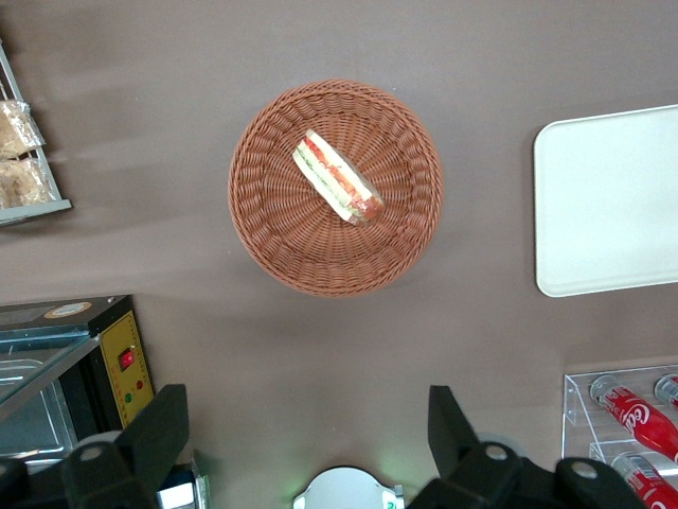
The spot at (x=52, y=490) sits 10 centimeters from the camera.
The spot at (x=202, y=47) is at a depth of 57 centimeters.
From where the picture was taken, the spot at (x=37, y=145) is about 58 centimeters away.
